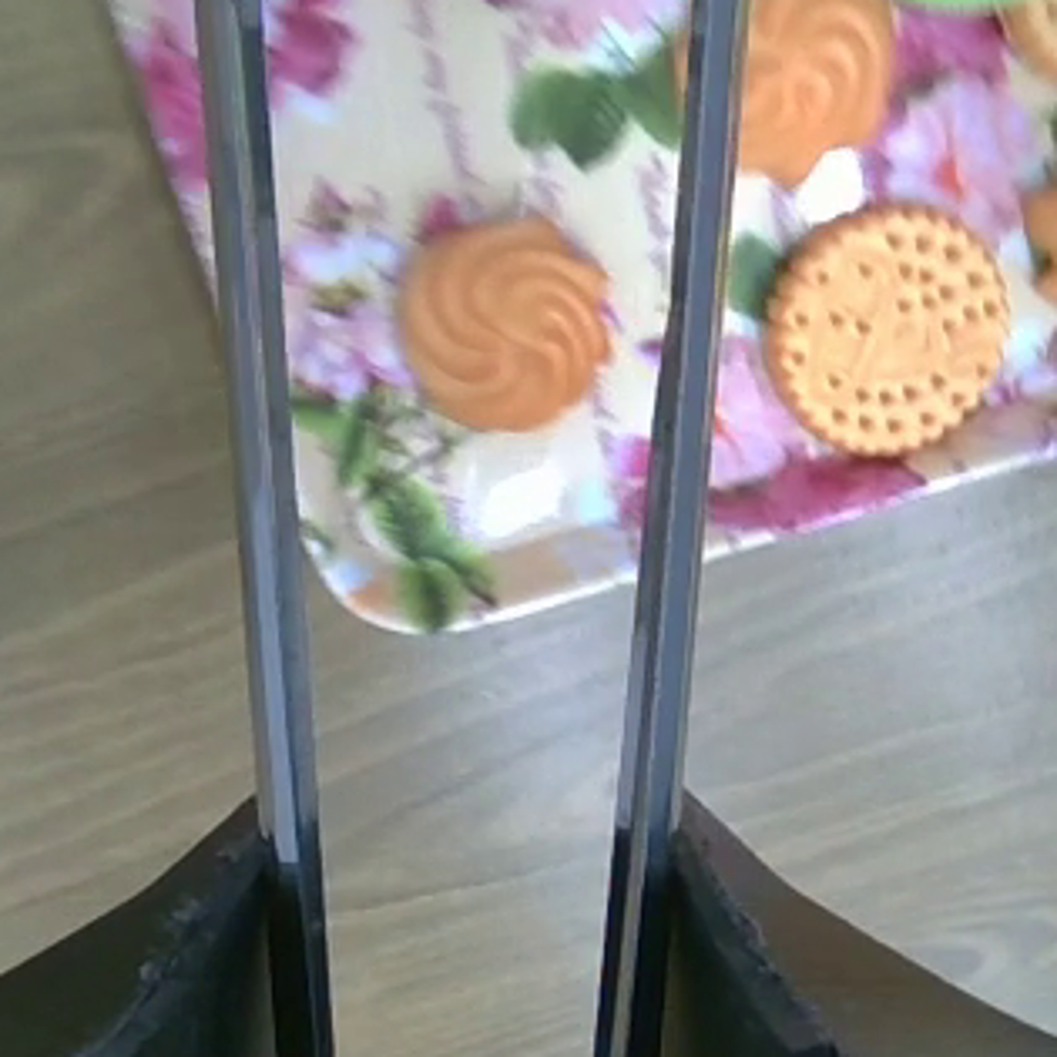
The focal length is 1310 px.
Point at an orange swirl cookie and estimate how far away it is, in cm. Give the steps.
Position in the image: (508, 343)
Edge pixels: (397, 325), (605, 325)
Apparent size = 605 - 397 = 208 px
Actual size ≈ 4.1 cm
Depth = focal length × actual size / apparent size = 1310 × 4.1 / 208 = 25.8 cm
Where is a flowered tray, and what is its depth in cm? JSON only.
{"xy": [441, 95], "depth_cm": 24.9}
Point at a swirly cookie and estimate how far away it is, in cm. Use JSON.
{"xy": [820, 58], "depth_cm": 23.8}
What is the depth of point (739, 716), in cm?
29.9
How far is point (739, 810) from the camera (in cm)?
30.7
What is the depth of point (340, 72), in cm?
24.7
